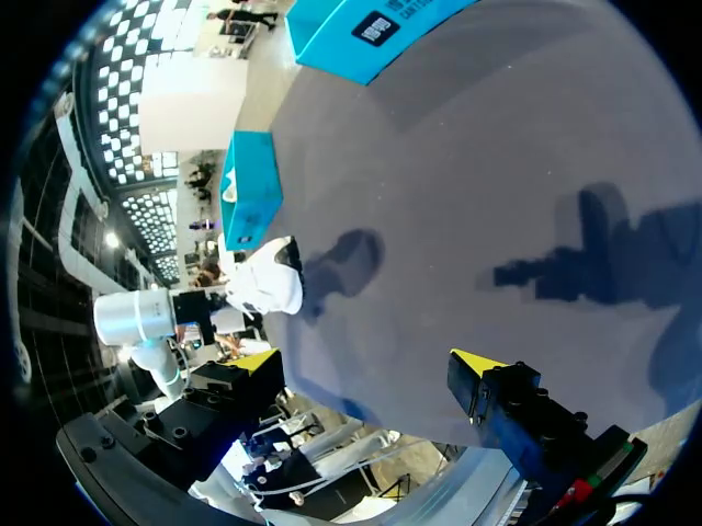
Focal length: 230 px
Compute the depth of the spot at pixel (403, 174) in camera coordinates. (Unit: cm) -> The spot at pixel (403, 174) sits about 30.7 cm away.
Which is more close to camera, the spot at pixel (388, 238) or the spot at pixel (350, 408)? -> It looks like the spot at pixel (388, 238) is nearer.
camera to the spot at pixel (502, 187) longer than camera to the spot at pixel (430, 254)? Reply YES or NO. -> NO
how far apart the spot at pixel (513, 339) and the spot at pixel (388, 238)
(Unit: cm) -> Roughly 22.7 cm.
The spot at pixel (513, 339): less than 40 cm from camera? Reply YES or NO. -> YES
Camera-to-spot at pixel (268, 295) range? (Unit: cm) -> Roughly 31.0 cm from the viewpoint.
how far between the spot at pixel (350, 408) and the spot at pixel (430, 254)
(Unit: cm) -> They're about 47.4 cm apart.
